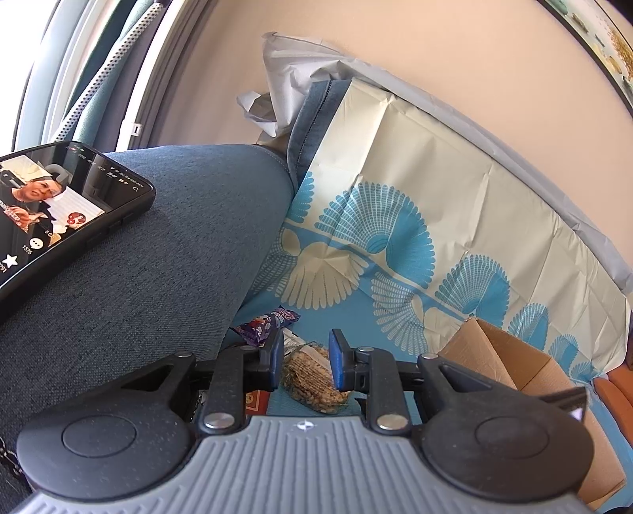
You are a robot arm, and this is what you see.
Prompt: what's the real distance the spot at 354,284 to the spot at 105,171
(in mm) Roughly is fine.
Response: 427 millimetres

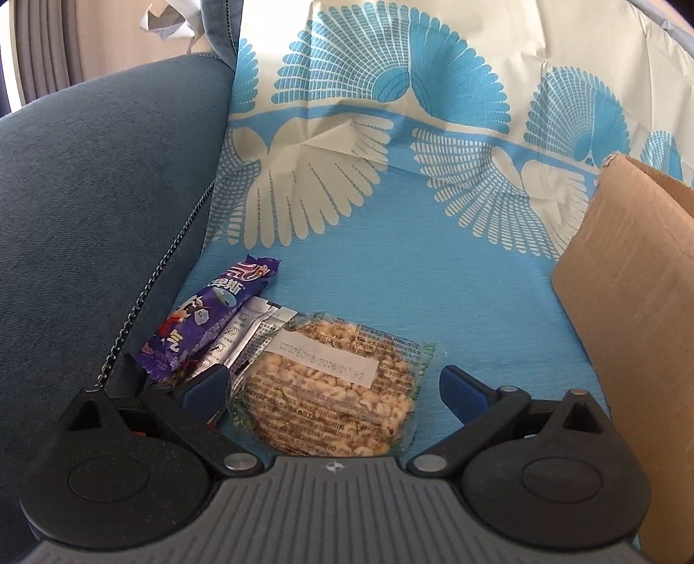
Prompt: what's the real distance the spot at 531,126 to the spot at 275,327
(in mm) Roughly is fine.
Response: 371 millimetres

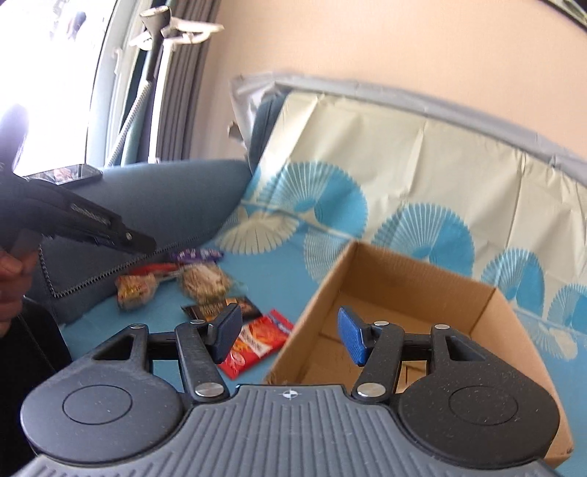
Prompt: what's the real distance the spot at 478,60 to the spot at 242,259
(in mm) Roughly is fine.
Response: 974 millimetres

